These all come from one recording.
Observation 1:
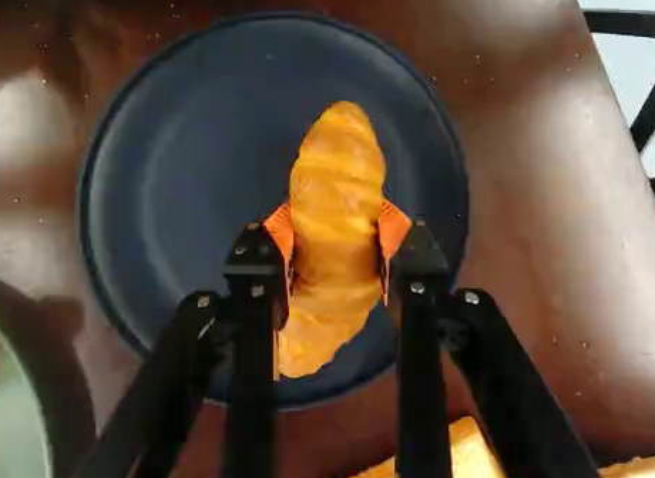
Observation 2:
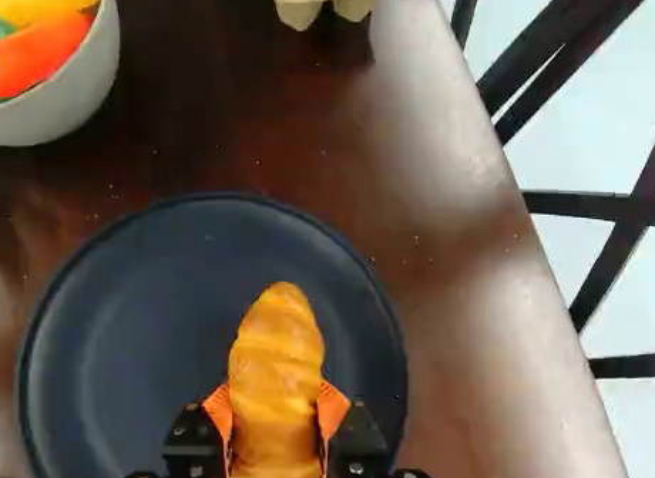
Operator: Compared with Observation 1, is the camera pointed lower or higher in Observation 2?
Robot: higher
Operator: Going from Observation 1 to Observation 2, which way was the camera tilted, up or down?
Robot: up
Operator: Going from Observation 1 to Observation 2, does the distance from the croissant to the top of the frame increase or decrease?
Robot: increase
